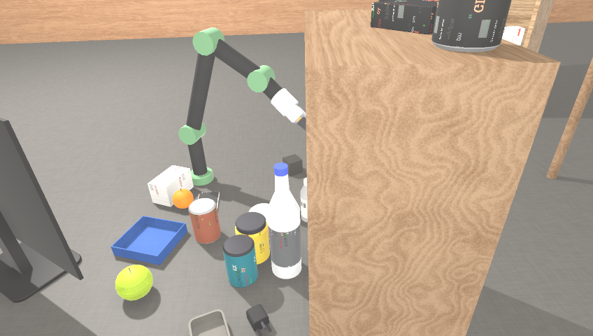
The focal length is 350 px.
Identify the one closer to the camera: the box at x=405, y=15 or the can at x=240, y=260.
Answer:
The box.
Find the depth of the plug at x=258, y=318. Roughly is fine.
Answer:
0.74 m.
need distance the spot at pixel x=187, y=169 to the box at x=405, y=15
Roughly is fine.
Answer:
0.93 m.
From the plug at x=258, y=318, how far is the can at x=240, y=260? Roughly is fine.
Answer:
0.13 m.
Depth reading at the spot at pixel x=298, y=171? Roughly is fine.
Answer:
1.29 m.
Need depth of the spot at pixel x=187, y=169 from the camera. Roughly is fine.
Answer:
1.20 m.
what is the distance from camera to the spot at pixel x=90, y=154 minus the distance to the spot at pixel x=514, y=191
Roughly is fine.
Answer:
1.11 m.
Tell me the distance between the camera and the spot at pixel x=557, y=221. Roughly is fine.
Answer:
1.03 m.
